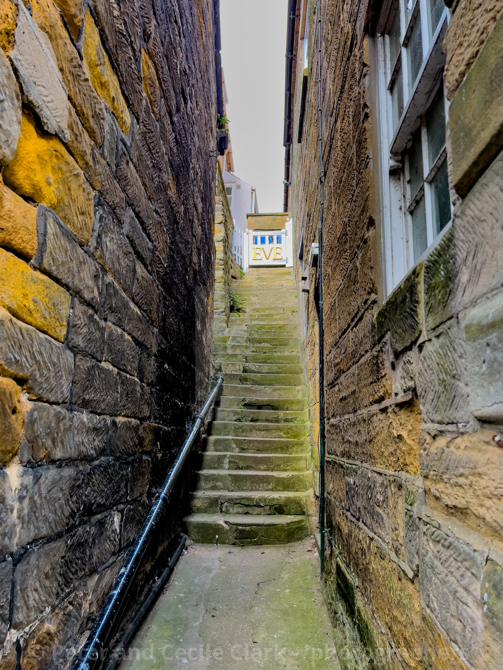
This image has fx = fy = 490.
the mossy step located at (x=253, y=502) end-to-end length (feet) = 4
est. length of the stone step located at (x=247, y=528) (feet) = 4
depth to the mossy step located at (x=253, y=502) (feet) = 15
